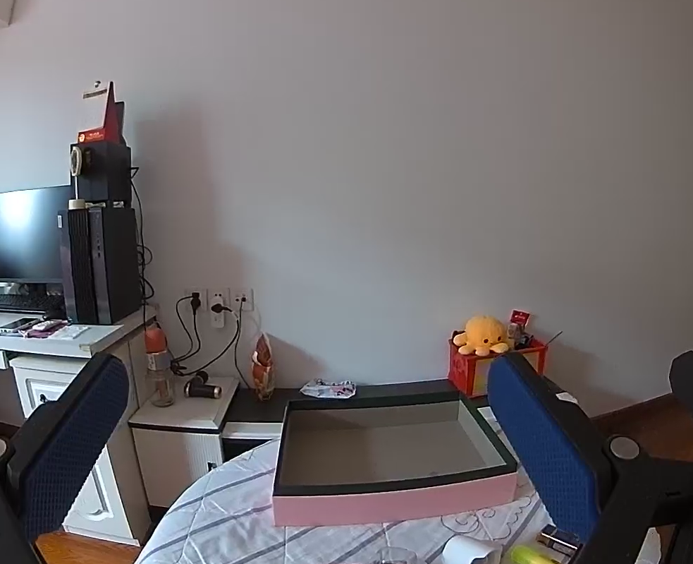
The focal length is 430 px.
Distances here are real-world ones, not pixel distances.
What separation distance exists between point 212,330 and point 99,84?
0.984 m

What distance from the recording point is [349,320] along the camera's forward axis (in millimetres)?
1611

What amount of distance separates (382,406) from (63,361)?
0.886 meters

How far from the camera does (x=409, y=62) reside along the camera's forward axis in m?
1.508

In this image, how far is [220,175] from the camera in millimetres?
1503

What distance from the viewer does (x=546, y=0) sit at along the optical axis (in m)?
1.515

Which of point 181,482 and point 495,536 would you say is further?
point 181,482

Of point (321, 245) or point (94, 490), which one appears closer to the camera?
point (94, 490)

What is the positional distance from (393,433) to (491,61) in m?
1.510

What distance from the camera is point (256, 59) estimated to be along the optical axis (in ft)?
4.790

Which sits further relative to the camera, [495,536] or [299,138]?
[299,138]

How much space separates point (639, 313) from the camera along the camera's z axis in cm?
173.4

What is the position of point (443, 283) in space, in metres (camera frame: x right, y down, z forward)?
(0.366, 0.010, 1.623)

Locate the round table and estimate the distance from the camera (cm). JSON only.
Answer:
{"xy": [202, 556], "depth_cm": 37.2}

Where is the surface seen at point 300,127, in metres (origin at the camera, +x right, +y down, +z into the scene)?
(-0.163, -0.561, 1.506)

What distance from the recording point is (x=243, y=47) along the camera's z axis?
4.754ft

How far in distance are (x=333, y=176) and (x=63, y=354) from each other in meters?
1.081

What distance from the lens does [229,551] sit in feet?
1.264
